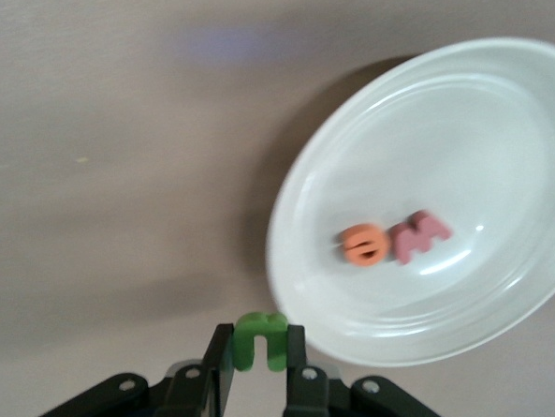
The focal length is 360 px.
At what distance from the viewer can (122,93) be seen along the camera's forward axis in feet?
0.530

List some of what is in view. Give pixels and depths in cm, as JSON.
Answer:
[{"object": "beige plate", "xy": [508, 81], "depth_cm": 17.3}]

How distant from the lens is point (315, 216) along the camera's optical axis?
195 millimetres

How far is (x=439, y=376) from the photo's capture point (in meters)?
0.289

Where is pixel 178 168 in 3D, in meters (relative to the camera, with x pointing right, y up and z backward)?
(-0.049, 0.020, -0.180)

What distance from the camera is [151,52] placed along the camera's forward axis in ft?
0.512

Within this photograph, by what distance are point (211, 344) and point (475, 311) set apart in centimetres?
19.3

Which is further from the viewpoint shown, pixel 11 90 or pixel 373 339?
pixel 373 339

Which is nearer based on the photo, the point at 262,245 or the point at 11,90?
the point at 11,90

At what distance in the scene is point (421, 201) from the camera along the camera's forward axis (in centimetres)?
20.5

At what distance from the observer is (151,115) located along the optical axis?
168 mm

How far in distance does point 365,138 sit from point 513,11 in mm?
91

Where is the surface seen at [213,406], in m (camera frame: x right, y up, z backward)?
(-0.022, -0.067, -0.122)

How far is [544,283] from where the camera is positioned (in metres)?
0.229

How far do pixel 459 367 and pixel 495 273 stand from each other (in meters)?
0.101

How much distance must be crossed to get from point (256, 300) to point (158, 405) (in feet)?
0.390

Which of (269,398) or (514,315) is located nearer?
(514,315)

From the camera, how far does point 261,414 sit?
0.909 feet
